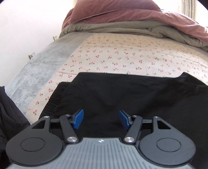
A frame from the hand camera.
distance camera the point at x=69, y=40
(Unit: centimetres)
The camera is 49.3 cm from the point at x=69, y=40.
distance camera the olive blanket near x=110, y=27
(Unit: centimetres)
The camera is 51.3 cm from the olive blanket near x=110, y=27.
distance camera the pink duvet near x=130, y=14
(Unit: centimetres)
The camera is 42.6 cm from the pink duvet near x=130, y=14.
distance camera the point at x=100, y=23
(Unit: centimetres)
The camera is 52.5 cm from the point at x=100, y=23.
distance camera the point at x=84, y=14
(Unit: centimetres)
The camera is 50.9 cm from the point at x=84, y=14.
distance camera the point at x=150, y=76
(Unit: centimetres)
The camera is 21.6 cm from the point at x=150, y=76.
